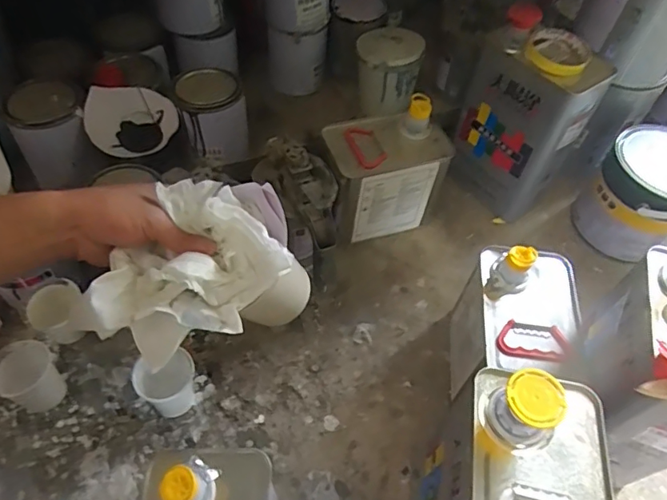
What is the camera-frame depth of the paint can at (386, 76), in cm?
89.3
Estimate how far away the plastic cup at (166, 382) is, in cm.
62.8
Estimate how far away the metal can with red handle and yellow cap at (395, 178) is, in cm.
79.7
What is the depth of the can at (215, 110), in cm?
78.2
